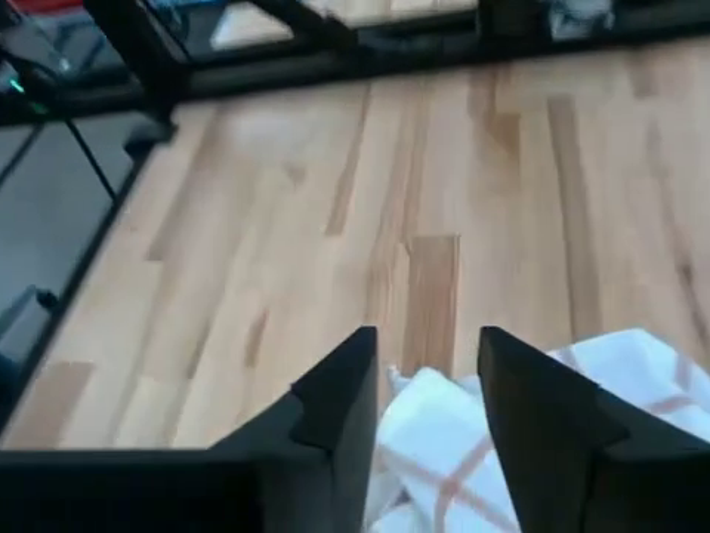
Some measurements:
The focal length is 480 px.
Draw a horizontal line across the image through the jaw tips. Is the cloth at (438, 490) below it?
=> Yes.
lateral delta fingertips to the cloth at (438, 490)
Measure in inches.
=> To be in line with the cloth at (438, 490), the fingertips should slide 0.6 inches to the right.
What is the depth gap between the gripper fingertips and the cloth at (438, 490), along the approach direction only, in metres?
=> For the fingertips to be even with the cloth at (438, 490), the arm must advance 0.098 metres.
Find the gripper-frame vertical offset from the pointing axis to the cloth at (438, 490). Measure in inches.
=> The gripper's vertical error to the cloth at (438, 490), expressed in its own frame, is 5.6 inches down.
